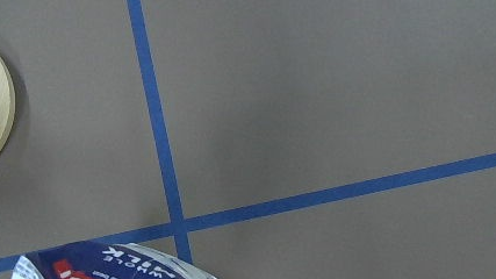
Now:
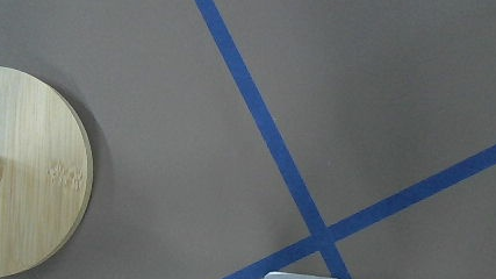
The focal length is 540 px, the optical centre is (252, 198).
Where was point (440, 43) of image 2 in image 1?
[305, 104]
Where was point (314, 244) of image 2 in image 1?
[171, 230]
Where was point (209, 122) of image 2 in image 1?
[116, 115]
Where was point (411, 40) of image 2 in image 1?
[285, 96]
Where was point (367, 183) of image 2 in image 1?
[224, 193]
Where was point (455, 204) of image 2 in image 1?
[284, 226]
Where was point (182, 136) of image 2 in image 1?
[92, 120]
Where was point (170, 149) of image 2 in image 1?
[79, 127]
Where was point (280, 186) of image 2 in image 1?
[157, 179]
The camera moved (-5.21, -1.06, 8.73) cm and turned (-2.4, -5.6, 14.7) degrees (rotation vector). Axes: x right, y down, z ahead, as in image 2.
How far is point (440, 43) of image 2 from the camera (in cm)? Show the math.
In image 1: (305, 104)
Lens distortion: small
Corrected for the turn = (305, 104) rotated by (2.4, 5.6, -14.7) degrees = (330, 62)
Parallax in x = 330 - 440 = -110 px
Pixels from centre = 330 - 252 = 78 px
Depth = (focal length * move right - pixels from centre * move ahead) / parallax = (540 * (-5.21) - 78 * 8.73) / (-110) = (-2813.4 - 680.94) / (-110) = -3494.34 / (-110) = 31.8 cm
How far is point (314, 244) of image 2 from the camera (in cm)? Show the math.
In image 1: (171, 230)
Lens distortion: small
Corrected for the turn = (171, 230) rotated by (2.4, 5.6, -14.7) degrees = (232, 220)
Parallax in x = 232 - 314 = -82 px
Pixels from centre = 232 - 252 = -20 px
Depth = (focal length * move right - pixels from centre * move ahead) / parallax = (540 * (-5.21) - (-20) * 8.73) / (-82) = (-2813.4 - (-174.6)) / (-82) = -2638.8 / (-82) = 32.2 cm
